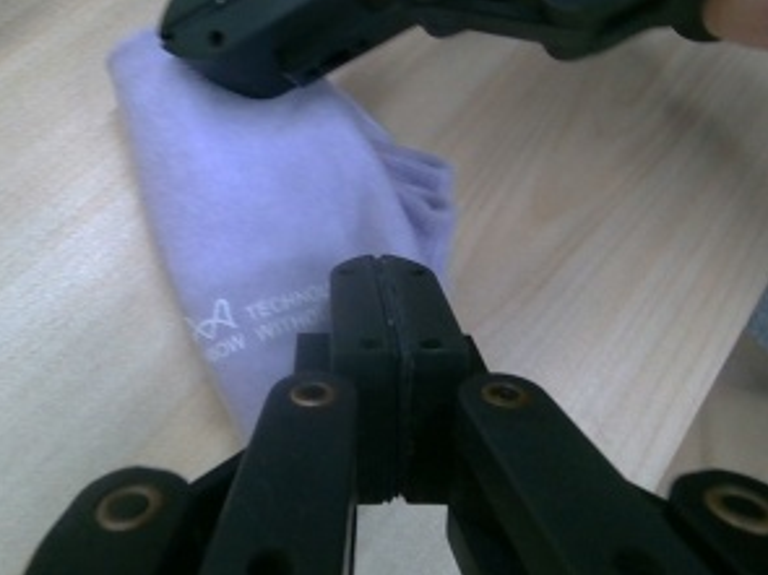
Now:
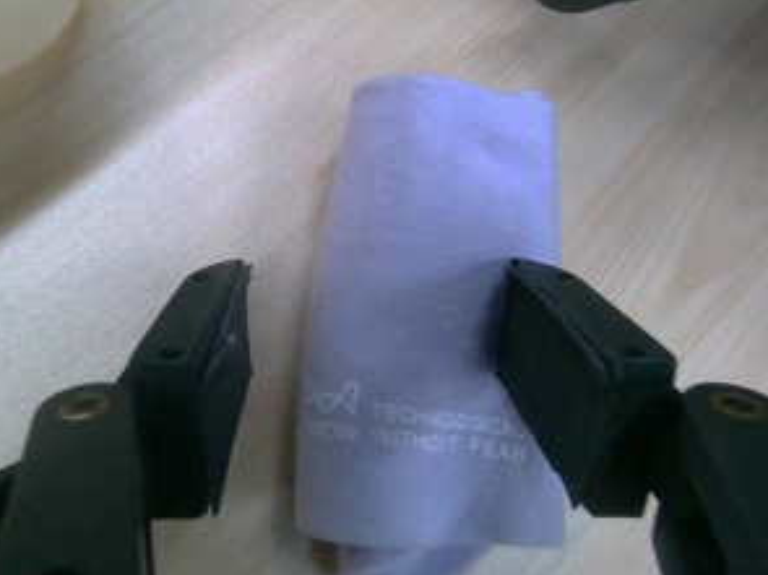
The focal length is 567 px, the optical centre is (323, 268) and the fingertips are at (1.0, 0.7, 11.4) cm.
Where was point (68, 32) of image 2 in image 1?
out of view
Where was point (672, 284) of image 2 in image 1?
[526, 215]
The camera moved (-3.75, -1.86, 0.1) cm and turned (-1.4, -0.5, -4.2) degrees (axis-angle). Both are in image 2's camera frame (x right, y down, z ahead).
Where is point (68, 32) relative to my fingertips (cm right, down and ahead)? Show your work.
In image 1: out of view, so can't triangulate
Estimated depth ≈ 12.0 cm
Right of the camera = (x - centre x) × depth / focal length = (68 - 323) × 12.0 / 567 = -5.4 cm
Down from the camera = (y - centre y) × depth / focal length = (32 - 268) × 12.0 / 567 = -5.0 cm
From the fingertips = (right, down, depth) - fingertips = (-5.4, -5.0, 12.0) - (1.0, 0.7, 11.4) = (-6.4, -5.7, 0.6) cm
If I closed now, would that point be between the fingertips? no
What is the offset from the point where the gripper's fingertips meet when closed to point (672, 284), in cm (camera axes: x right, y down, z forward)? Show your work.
In image 1: (526, 215)
Lens distortion: small
Without the rotation = (526, 215) rotated by (1.4, 0.5, 4.2) degrees = (536, 216)
Disparity in x = 536 - 672 = -136 px
Pixels from centre = 536 - 323 = 213 px
Depth = (focal length × move right - pixels from centre × move ahead) / disparity = (567 × (-3.75) - 213 × 0.1) / (-136) = (-2126.25 - 21.3) / (-136) = -2147.55 / (-136) = 15.8 cm
Right of the camera = (x - centre x) × depth / focal length = (672 - 323) × 15.8 / 567 = 9.7 cm
Down from the camera = (y - centre y) × depth / focal length = (284 - 268) × 15.8 / 567 = 0.4 cm
From the fingertips = (right, down, depth) - fingertips = (9.7, 0.4, 15.8) - (1.0, 0.7, 11.4) = (8.7, -0.3, 4.4) cm
If I closed now, would that point be between the fingertips? no
